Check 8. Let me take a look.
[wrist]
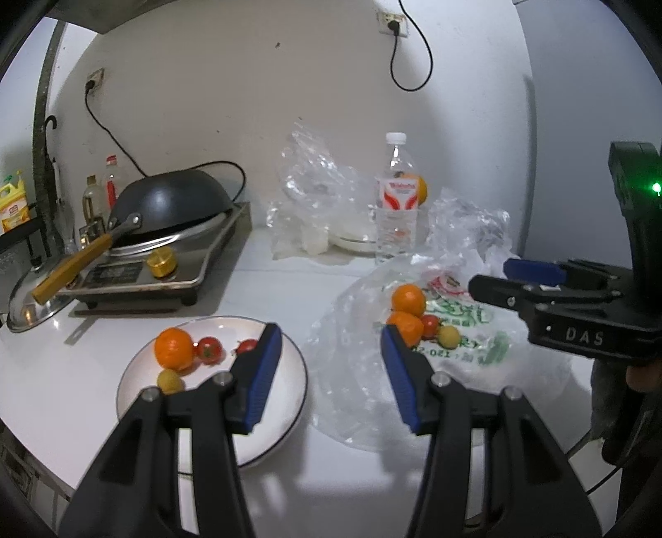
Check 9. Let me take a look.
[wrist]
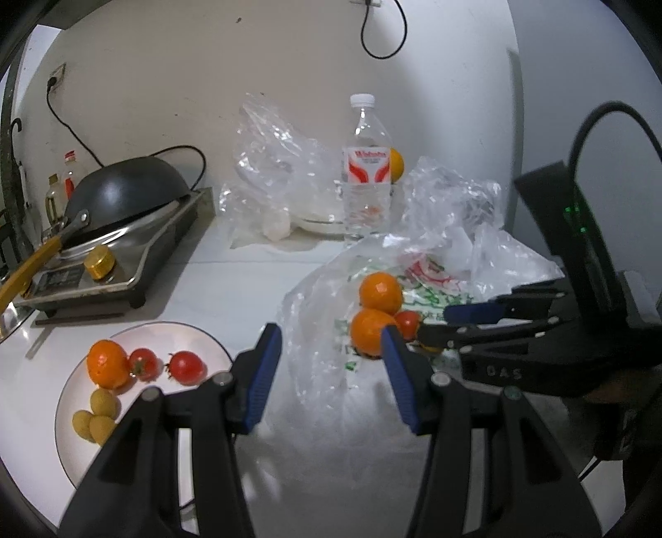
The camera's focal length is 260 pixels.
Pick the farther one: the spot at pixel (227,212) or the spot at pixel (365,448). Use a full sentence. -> Depth comparison of the spot at pixel (227,212) and the spot at pixel (365,448): the farther is the spot at pixel (227,212).
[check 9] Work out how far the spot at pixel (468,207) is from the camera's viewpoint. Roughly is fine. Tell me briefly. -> The depth of the spot at pixel (468,207) is 11 inches.
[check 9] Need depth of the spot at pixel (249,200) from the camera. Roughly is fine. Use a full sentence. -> The scene depth at the spot at pixel (249,200) is 14 inches.
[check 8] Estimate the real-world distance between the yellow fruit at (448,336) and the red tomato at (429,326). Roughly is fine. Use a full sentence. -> The Euclidean distance from the yellow fruit at (448,336) to the red tomato at (429,326) measures 1 inch.
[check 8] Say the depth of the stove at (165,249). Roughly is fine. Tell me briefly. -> The depth of the stove at (165,249) is 11 inches.
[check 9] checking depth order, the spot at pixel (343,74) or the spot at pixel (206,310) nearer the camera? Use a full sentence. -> In the comparison between the spot at pixel (343,74) and the spot at pixel (206,310), the closer to the camera is the spot at pixel (206,310).
